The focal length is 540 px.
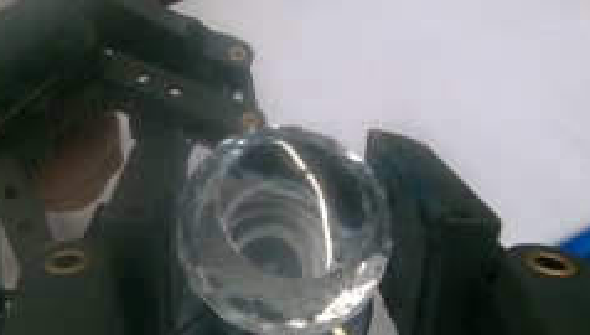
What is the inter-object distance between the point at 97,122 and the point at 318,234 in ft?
0.375

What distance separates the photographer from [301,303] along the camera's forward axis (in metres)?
0.081

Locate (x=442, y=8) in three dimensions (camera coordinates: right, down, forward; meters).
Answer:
(0.106, -0.116, 0.407)

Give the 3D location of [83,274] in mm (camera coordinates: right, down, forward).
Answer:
(-27, 14, 66)

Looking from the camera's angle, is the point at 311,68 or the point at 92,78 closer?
the point at 92,78

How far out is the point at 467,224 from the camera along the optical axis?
0.077 m

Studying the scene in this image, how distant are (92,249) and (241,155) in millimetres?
28

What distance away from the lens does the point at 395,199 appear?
0.091 metres

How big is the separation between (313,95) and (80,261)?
0.922ft

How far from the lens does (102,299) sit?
0.205 ft

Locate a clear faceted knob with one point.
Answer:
(283,234)

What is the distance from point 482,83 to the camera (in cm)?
33.6

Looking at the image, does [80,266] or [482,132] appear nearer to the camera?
[80,266]

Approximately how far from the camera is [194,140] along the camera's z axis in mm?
161

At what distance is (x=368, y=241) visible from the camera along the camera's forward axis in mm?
85

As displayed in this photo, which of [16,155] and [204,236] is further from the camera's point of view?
[16,155]

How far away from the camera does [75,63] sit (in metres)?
0.140
